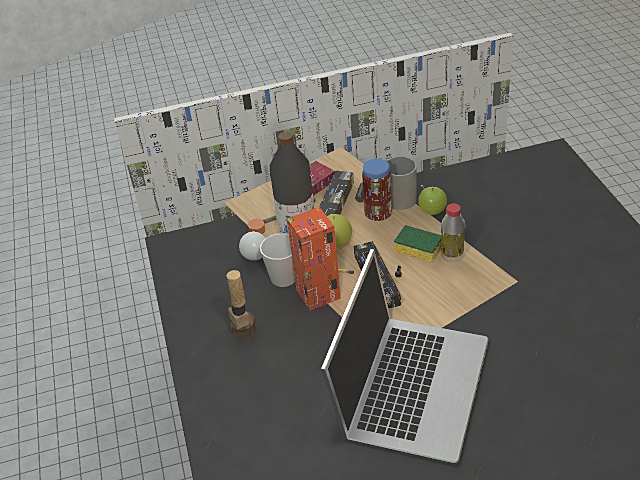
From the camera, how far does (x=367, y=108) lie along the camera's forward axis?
2.50m

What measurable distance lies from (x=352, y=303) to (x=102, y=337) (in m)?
1.56

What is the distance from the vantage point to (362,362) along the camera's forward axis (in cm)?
169.7

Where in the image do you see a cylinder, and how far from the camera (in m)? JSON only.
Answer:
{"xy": [236, 288], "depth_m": 1.774}

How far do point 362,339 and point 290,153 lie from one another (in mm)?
441

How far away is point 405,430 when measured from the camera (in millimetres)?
1639

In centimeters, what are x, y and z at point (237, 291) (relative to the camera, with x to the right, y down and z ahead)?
(-16.7, 10.4, 178.0)

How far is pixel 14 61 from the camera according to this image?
4284 mm

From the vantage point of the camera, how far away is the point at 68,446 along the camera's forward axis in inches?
103.77

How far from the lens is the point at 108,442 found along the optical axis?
263.5 centimetres

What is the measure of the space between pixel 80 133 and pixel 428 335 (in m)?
2.55

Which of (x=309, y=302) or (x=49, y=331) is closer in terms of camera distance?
(x=309, y=302)

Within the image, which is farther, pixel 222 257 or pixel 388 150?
pixel 388 150

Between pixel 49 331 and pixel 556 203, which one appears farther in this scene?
pixel 49 331

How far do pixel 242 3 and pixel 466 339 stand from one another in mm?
3370

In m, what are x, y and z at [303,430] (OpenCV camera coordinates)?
(-0.031, 0.362, 1.673)

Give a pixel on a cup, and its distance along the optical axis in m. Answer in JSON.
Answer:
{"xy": [278, 251], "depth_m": 1.983}

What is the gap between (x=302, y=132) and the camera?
2.49 meters

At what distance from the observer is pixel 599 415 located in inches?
64.79
